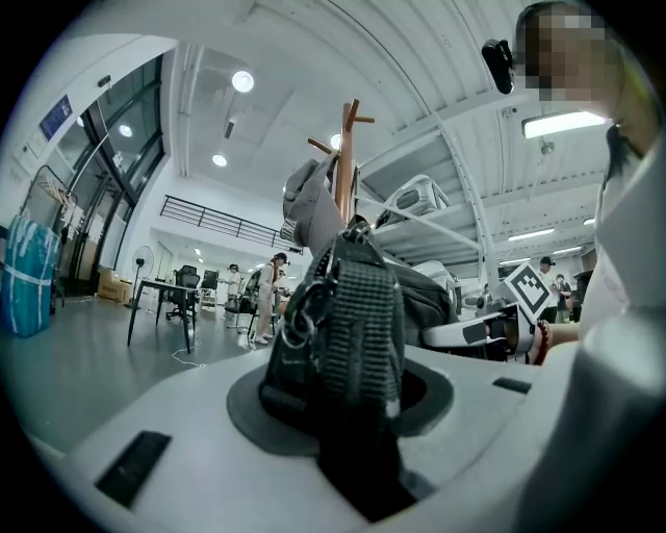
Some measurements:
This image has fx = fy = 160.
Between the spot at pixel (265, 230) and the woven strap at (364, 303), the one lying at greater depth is the spot at pixel (265, 230).
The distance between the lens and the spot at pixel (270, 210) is 19.4 feet.
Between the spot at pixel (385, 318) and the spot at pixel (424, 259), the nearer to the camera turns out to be the spot at pixel (385, 318).
